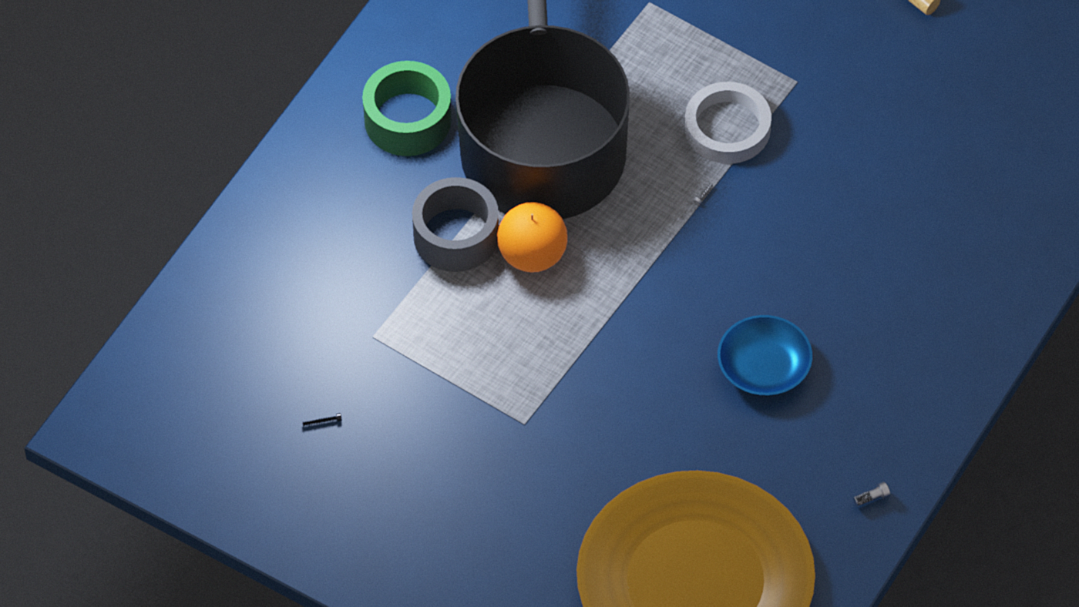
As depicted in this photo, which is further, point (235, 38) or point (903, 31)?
point (235, 38)

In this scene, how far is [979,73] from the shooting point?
5569 millimetres

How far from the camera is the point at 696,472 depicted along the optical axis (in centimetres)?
525.1

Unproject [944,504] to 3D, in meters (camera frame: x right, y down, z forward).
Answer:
(0.511, 0.254, 5.958)

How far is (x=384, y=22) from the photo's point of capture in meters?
5.616

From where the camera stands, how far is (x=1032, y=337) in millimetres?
5368

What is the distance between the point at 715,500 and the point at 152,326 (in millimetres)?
680

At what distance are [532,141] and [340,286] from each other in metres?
0.297

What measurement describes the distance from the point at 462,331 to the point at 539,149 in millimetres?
264

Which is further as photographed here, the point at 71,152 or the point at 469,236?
the point at 71,152

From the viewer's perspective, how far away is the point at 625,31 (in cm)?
560.5

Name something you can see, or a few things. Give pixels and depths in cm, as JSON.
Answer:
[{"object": "bolt", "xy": [323, 420], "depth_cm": 530.6}]

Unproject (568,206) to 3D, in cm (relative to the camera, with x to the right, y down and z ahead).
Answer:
(3.3, -11.2, 543.8)

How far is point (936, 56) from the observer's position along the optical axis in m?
5.583

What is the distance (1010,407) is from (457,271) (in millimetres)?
944

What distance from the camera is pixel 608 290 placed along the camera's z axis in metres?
5.405

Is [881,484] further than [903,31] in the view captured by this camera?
No

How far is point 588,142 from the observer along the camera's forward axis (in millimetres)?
5512
